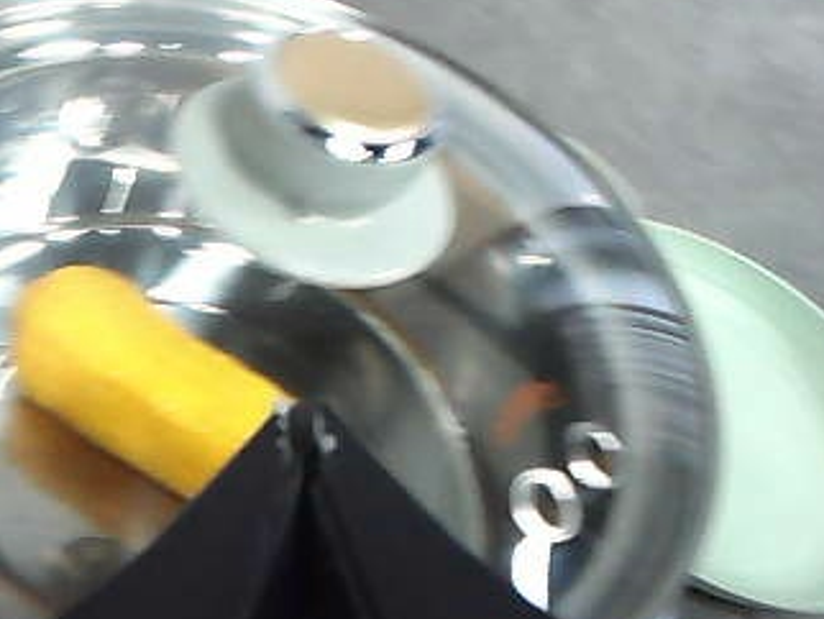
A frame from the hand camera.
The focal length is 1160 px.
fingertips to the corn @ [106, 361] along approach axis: 17 cm
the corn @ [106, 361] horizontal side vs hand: left
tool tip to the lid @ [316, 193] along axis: 12 cm
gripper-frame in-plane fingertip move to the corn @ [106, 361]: left 5 cm; down 8 cm
